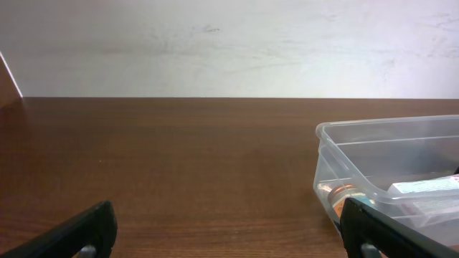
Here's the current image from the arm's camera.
Give the horizontal offset in the image from the fingertips to the container at x=380, y=153. Use cm. -> 21.7 centimeters to the right
